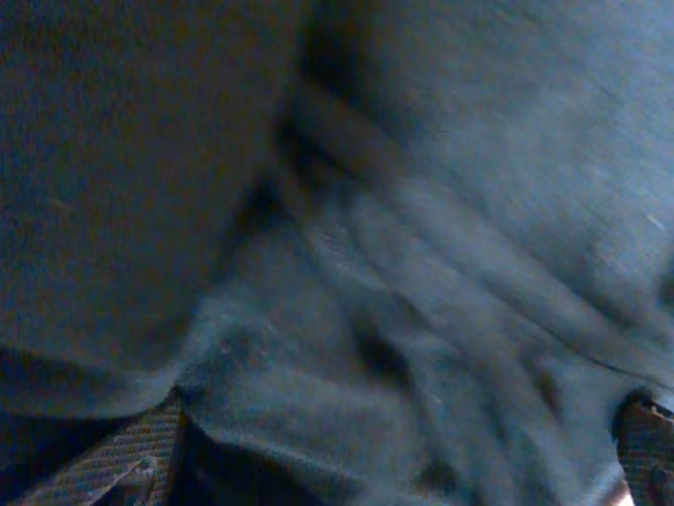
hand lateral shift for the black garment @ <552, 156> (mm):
27 to the right
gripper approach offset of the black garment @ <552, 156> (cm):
1.1
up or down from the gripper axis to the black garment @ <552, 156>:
up
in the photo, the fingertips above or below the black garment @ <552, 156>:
below
